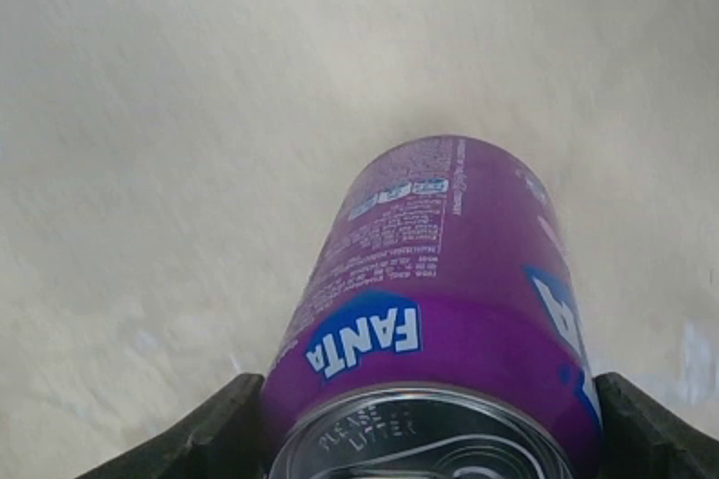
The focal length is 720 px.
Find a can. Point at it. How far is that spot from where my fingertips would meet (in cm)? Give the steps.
Where the fingertips would meet: at (431, 386), depth ≈ 15.0 cm
Can: at (434, 429), depth ≈ 11.3 cm
Ahead = object depth − fingertip depth = 11.3 − 15.0 = -3.7 cm
Right of the fingertips ≈ 0.1 cm
Down from the fingertips ≈ 0.3 cm
Total distance = √(ahead² + right² + down²) = √((-3.7)² + 0.1² + 0.3²) = 3.7 cm
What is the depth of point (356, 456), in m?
0.12
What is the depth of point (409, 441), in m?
0.11
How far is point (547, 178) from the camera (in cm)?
23.8
